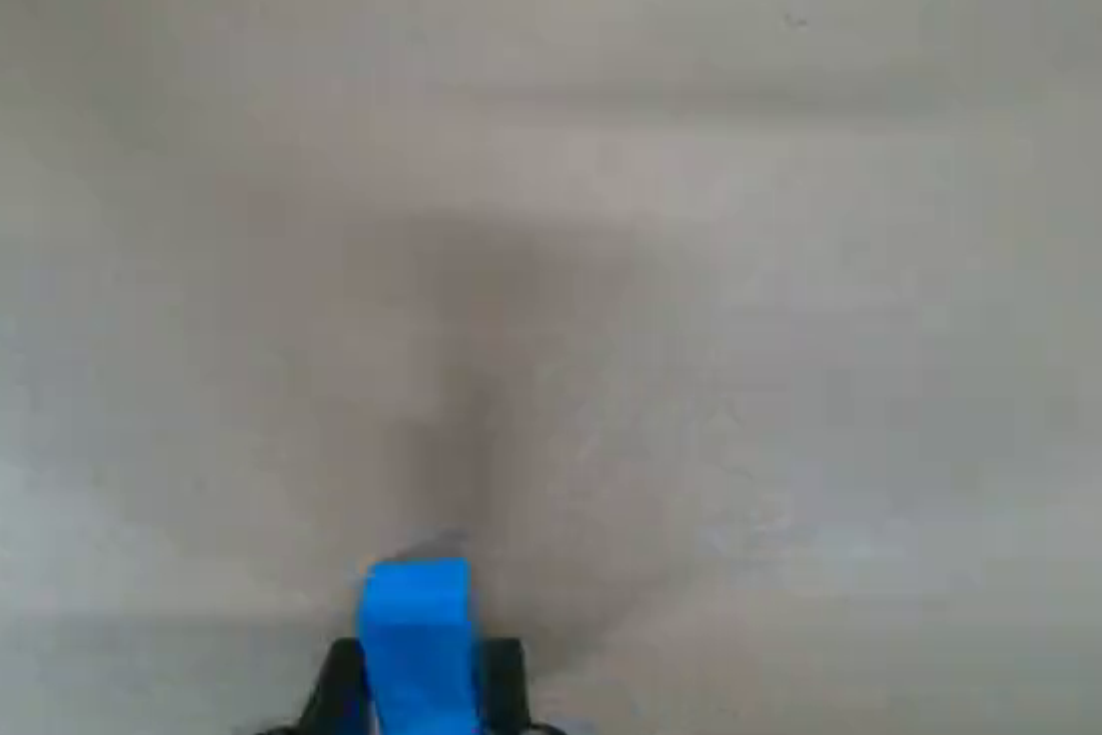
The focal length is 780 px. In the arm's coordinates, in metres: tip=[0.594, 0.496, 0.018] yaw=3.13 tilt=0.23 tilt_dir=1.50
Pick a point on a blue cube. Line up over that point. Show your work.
Blue cube: at (414, 642)
Where the gripper would land: (431, 671)
Error right in the picture ~ -0.001 m
Error up in the picture ~ 0.019 m
Picture right, in the arm's axes = (cos(yaw), sin(yaw)) = (cos(3.13), sin(3.13)) = (-1.000, 0.012)
Picture up, in the arm's axes = (-sin(yaw), cos(yaw)) = (-0.012, -1.000)
Move = error right * picture right + error up * picture up = -0.001 * (-1.000, 0.012) + 0.019 * (-0.012, -1.000) = (0.001, -0.019) m
Target = tip + move = (0.594, 0.496) + (0.001, -0.019) = (0.595, 0.477) m
Length of the move = sqrt(0.001**2 + (-0.019)**2) = 0.019 m
Already lined up (within 0.02 m)? 0.019 < 0.02, so yes
